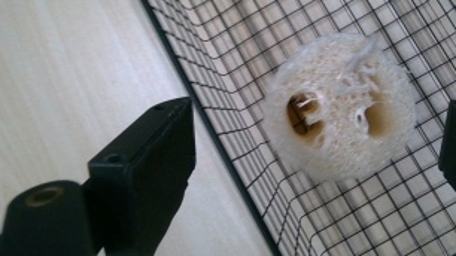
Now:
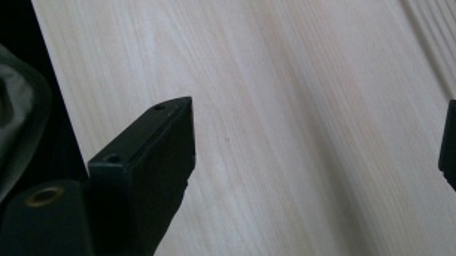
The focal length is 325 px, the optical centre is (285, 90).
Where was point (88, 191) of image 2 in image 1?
on the gripper
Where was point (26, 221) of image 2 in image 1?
on the gripper
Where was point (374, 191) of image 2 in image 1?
out of view
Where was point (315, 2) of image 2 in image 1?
hidden
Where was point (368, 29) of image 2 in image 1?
[209, 224]
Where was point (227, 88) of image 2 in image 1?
out of view
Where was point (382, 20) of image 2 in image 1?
[220, 215]
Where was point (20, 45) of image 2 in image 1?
out of view
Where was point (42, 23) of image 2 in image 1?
out of view
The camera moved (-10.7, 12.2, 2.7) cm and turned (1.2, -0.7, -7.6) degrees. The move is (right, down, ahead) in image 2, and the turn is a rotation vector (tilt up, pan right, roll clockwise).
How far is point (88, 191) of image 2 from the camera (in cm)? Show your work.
In image 1: it moves with the camera, so can't triangulate
Estimated depth: about 6.3 cm
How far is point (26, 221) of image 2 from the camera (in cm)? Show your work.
In image 1: it moves with the camera, so can't triangulate
Estimated depth: about 5.3 cm
